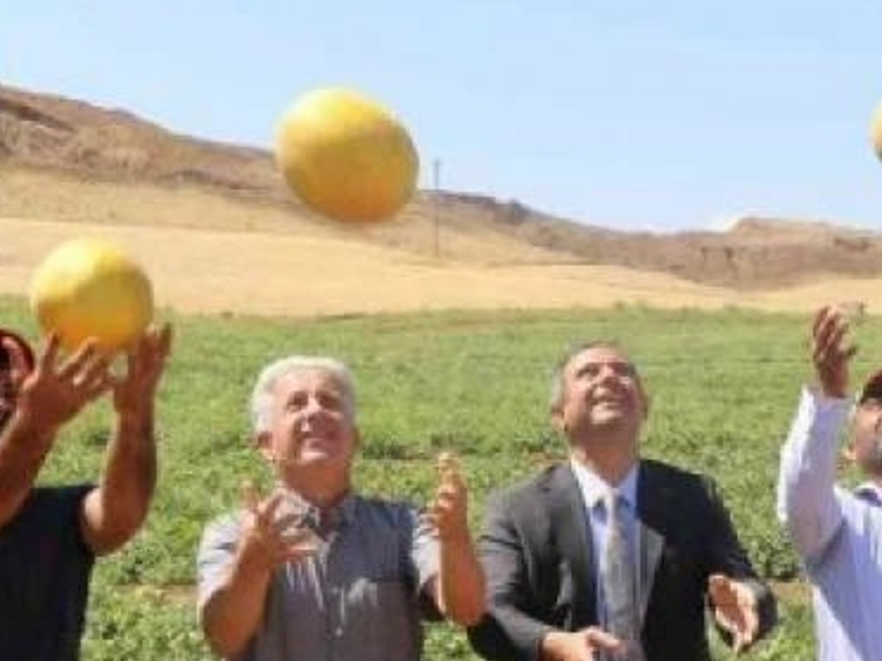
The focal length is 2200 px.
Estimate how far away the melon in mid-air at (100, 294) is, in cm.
489.1
